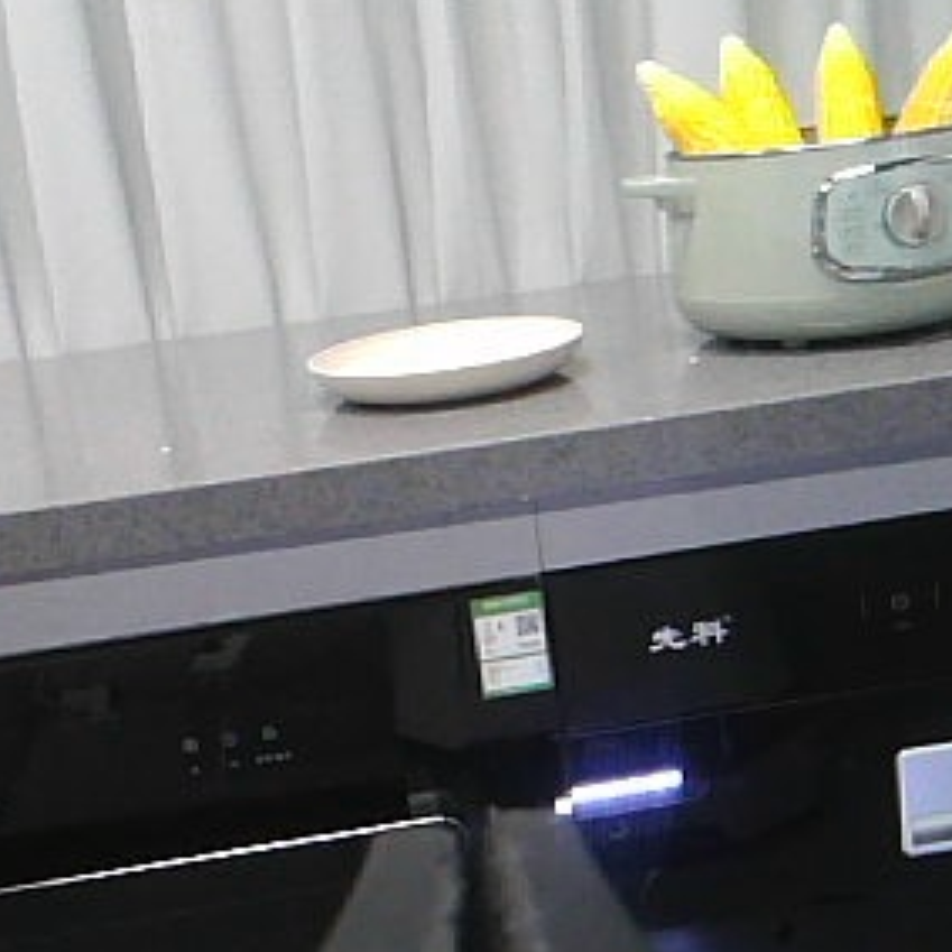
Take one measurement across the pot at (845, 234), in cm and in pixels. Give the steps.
Real size ≈ 12.6 cm
Edges: (832, 142), (860, 335)
Apparent size = √((860 - 832)² + (335 - 142)²) = 195 px
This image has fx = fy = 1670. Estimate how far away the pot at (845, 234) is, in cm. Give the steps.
Distance = focal length · real size / apparent size = 1670 · 12.6 / 195 = 107.9 cm
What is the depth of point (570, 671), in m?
1.05
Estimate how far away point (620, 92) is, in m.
1.59
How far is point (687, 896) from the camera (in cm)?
109.3
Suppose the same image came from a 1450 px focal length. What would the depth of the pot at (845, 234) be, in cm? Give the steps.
Distance = focal length · real size / apparent size = 1450 · 12.6 / 195 = 93.7 cm
